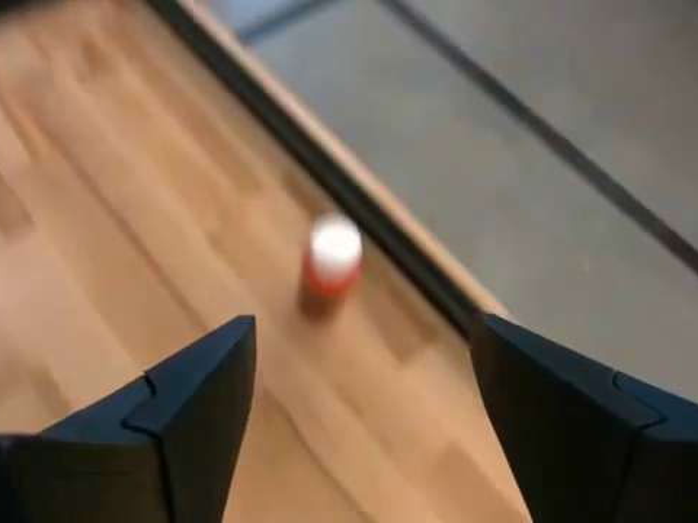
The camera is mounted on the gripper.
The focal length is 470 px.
The distance from the camera to point 157,176 is 36 cm.
In the comparison between the white cap at 330,259 and point 134,323, the closer to the camera is the white cap at 330,259.
Point 656,253 lies at roughly 144 cm from the camera.
The distance from point 468,382 to the white cap at 330,259 is 15 cm.
The camera depth at point 367,221 is 36 cm.
The segment joining point 349,22 and point 134,323 has a length of 162 cm.
The camera depth at point 349,22 is 166 cm.
The picture puts point 468,382 at a depth of 33 cm.
